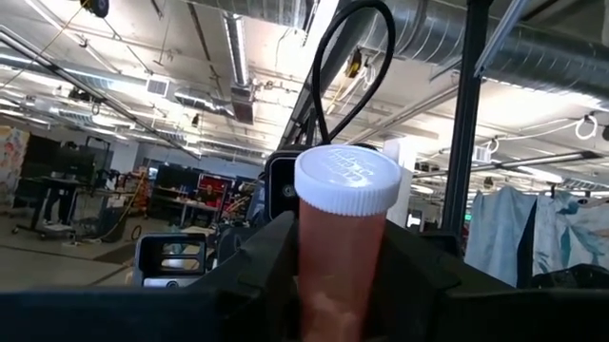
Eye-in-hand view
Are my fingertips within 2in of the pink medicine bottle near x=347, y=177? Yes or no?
yes
